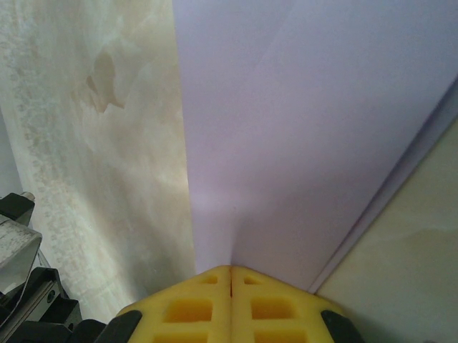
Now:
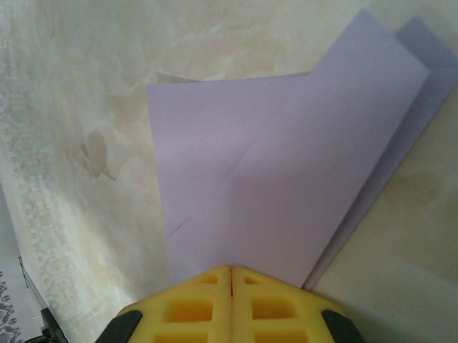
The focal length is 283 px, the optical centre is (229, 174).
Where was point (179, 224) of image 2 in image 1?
[198, 136]
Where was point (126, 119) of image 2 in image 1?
[136, 19]
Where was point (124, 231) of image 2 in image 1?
[133, 168]
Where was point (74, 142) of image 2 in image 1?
[80, 78]
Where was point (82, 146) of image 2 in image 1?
[88, 78]
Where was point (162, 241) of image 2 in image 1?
[177, 167]
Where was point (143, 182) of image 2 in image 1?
[155, 96]
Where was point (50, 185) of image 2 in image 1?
[58, 141]
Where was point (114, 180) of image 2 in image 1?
[123, 107]
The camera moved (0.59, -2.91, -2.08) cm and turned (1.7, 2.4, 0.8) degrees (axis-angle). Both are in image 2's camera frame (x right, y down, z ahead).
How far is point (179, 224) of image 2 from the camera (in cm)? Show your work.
Match in image 1: (198, 136)
Lens distortion: small
Corrected for the turn = (198, 136) rotated by (-1.7, -2.4, -0.8) degrees = (186, 145)
Shift in y = 145 - 224 = -79 px
Pixels from centre = 145 - 174 = -29 px
Depth = (focal length * move down - pixels from centre * move ahead) / shift = (283 * (-2.91) - (-29) * (-2.08)) / (-79) = (-823.53 - 60.32) / (-79) = -883.85 / (-79) = 11.2 cm
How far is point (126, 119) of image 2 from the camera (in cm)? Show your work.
Match in image 1: (136, 19)
Lens distortion: small
Corrected for the turn = (136, 19) rotated by (-1.7, -2.4, -0.8) degrees = (122, 29)
Shift in y = 29 - 119 = -90 px
Pixels from centre = 29 - 174 = -145 px
Depth = (focal length * move down - pixels from centre * move ahead) / shift = (283 * (-2.91) - (-145) * (-2.08)) / (-90) = (-823.53 - 301.6) / (-90) = -1125.13 / (-90) = 12.5 cm
